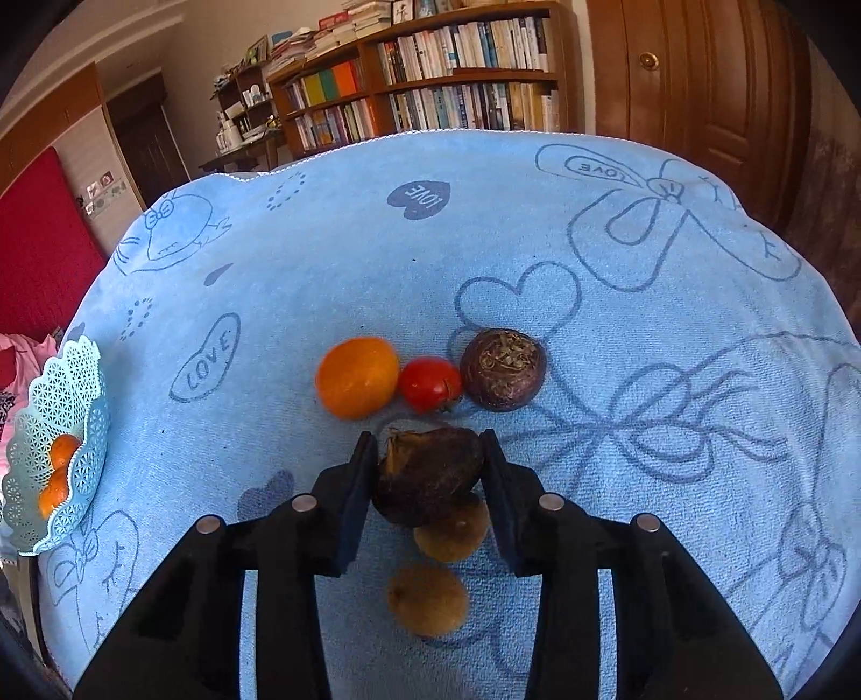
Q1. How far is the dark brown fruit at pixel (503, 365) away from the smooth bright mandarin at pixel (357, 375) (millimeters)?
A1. About 63 millimeters

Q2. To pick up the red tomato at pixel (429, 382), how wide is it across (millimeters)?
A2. About 27 millimeters

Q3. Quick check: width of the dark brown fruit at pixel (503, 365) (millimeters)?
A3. About 38 millimeters

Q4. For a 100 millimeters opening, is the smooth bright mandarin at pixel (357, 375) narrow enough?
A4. Yep

